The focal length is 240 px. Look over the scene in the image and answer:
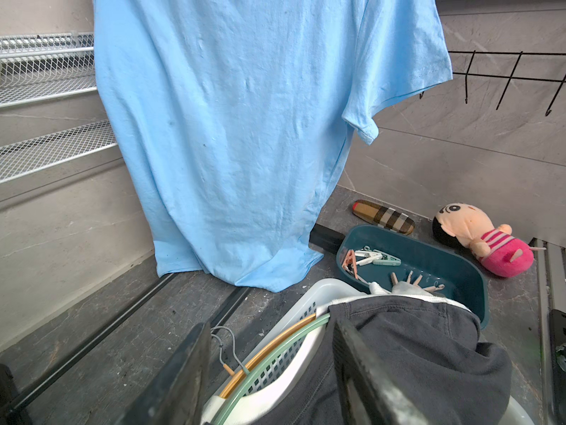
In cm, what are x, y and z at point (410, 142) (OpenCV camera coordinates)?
(36.3, -19.0, 69.5)

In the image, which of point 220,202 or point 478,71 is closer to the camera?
point 220,202

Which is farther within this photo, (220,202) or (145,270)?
(145,270)

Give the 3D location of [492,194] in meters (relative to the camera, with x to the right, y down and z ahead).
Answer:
(0.536, -0.044, 0.637)

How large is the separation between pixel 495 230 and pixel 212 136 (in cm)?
60.9

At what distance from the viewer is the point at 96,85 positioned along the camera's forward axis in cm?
32.9

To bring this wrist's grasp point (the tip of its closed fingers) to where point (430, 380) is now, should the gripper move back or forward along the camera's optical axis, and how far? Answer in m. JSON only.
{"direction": "forward", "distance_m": 0.154}

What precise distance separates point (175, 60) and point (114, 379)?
475mm

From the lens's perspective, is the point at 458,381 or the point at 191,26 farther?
the point at 191,26

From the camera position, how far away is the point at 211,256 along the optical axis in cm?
49.9

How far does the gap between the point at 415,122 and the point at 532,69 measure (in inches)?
8.80

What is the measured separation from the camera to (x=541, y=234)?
614mm

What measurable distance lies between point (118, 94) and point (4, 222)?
0.29 m

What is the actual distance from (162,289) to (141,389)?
172 mm

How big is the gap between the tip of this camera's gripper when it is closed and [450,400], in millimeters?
253

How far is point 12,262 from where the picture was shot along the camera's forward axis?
39.6 centimetres

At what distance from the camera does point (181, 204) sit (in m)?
0.46

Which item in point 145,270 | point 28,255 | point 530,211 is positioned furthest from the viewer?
point 530,211

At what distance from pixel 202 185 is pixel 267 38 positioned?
25.7cm

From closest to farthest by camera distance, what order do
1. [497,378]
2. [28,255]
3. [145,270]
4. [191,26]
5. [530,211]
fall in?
[497,378]
[191,26]
[28,255]
[145,270]
[530,211]

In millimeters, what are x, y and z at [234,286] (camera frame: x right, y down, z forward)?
(-104, 146, 506)

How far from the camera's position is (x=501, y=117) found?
21.95 inches

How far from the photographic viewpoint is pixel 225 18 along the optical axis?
0.33 m

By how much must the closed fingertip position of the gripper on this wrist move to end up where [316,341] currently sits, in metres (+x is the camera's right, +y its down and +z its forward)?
(0.047, 0.106, 0.214)

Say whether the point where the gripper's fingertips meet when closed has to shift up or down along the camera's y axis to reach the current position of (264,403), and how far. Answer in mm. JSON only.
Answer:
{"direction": "down", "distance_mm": 152}

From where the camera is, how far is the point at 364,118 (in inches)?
12.98

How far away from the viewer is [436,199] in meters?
0.72
